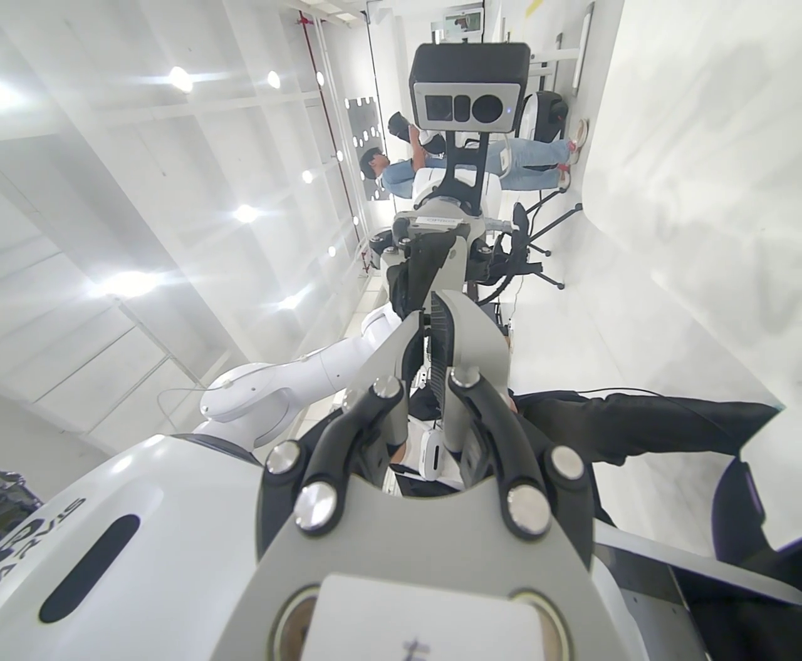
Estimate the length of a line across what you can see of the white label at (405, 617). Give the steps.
Actual size: about 3.5 cm
Opposite edges: (313, 617), (537, 617)
Apparent size = 537 - 313 = 224 px
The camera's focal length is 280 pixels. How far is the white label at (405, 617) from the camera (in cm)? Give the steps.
Depth = focal length * actual size / apparent size = 280 * 3.5 / 224 = 4.4 cm
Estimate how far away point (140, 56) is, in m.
2.923
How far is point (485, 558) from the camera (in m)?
0.051
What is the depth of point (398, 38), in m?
4.938
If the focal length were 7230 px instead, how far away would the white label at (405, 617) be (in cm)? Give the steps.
Depth = focal length * actual size / apparent size = 7230 * 3.5 / 224 = 113.0 cm
